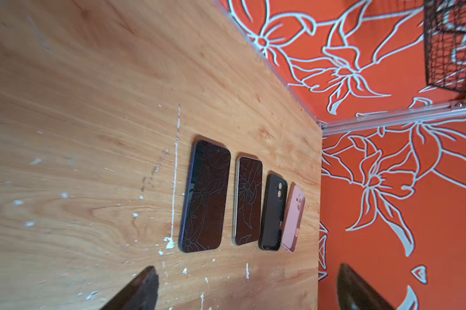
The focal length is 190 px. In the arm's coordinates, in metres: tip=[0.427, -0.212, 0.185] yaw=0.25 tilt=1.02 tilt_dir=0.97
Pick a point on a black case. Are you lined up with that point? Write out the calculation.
Black case: at (273, 204)
Spot straight below the gripper: (115, 232)
Gap right in the picture: about 0.303 m
Gap up in the picture: about 0.012 m
Picture right, in the arm's axes = (cos(yaw), sin(yaw)) = (cos(0.25), sin(0.25)) = (0.969, 0.247)
Picture up, in the arm's axes = (-sin(yaw), cos(yaw)) = (-0.247, 0.969)
Move = gap right * picture right + gap up * picture up = 0.303 * (0.969, 0.247) + 0.012 * (-0.247, 0.969) = (0.291, 0.086) m
New position = tip + move = (0.427, -0.212) + (0.291, 0.086) = (0.718, -0.126) m
Length of the move = sqrt(0.291^2 + 0.086^2) = 0.303 m
Lined up (within 0.02 m)? 0.303 >= 0.02, so no
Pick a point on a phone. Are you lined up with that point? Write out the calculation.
Phone: at (202, 221)
Spot straight below the gripper: (115, 232)
Gap right in the picture: about 0.107 m
Gap up in the picture: about -0.001 m
Picture right, in the arm's axes = (cos(yaw), sin(yaw)) = (cos(0.25), sin(0.25)) = (0.969, 0.247)
Picture up, in the arm's axes = (-sin(yaw), cos(yaw)) = (-0.247, 0.969)
Move = gap right * picture right + gap up * picture up = 0.107 * (0.969, 0.247) + (-0.001) * (-0.247, 0.969) = (0.104, 0.025) m
New position = tip + move = (0.427, -0.212) + (0.104, 0.025) = (0.531, -0.187) m
Length of the move = sqrt(0.104^2 + 0.025^2) = 0.107 m
Lined up (within 0.02 m)? 0.107 >= 0.02, so no
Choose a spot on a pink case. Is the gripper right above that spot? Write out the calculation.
Pink case: at (296, 199)
Spot straight below the gripper: (115, 232)
Gap right in the picture: about 0.421 m
Gap up in the picture: about 0.019 m
Picture right, in the arm's axes = (cos(yaw), sin(yaw)) = (cos(0.25), sin(0.25)) = (0.969, 0.247)
Picture up, in the arm's axes = (-sin(yaw), cos(yaw)) = (-0.247, 0.969)
Move = gap right * picture right + gap up * picture up = 0.421 * (0.969, 0.247) + 0.019 * (-0.247, 0.969) = (0.403, 0.122) m
New position = tip + move = (0.427, -0.212) + (0.403, 0.122) = (0.830, -0.090) m
Length of the move = sqrt(0.403^2 + 0.122^2) = 0.421 m
Lined up (within 0.02 m)? 0.421 >= 0.02, so no
